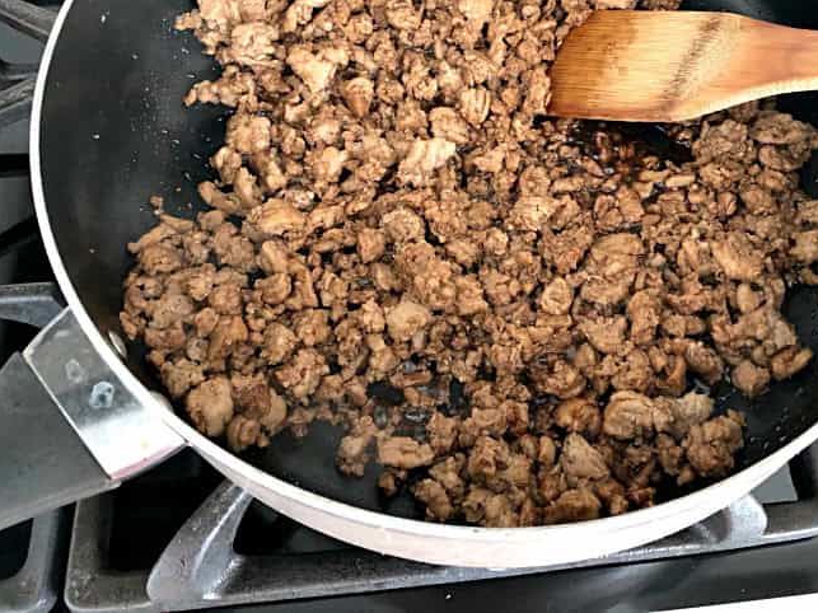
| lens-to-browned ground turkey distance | 0.554 m |
